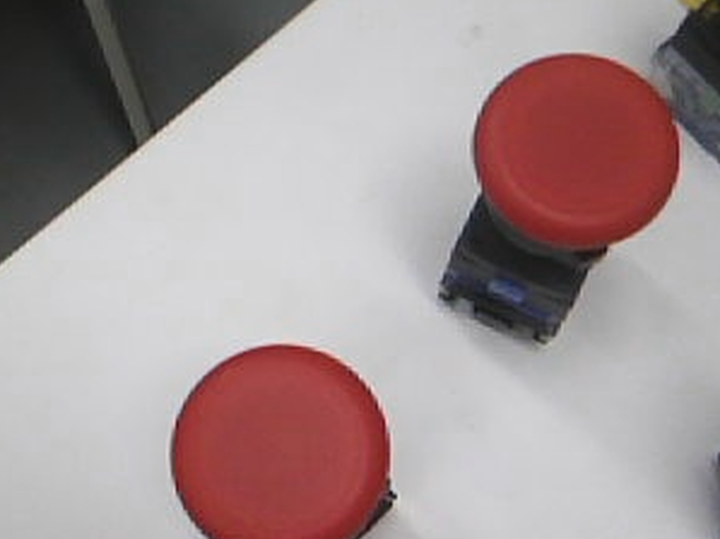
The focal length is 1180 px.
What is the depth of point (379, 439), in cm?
20.6
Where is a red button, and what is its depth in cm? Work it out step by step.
Pixel: (574, 133)
Endpoints: (475, 152), (677, 152)
Apparent span = 677 − 475 = 202 px
Actual span ≈ 3.7 cm
Depth = focal length × actual span ÷ apparent span = 1180 × 3.7 ÷ 202 = 21.6 cm
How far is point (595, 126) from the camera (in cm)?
21.9
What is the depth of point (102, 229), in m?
0.293
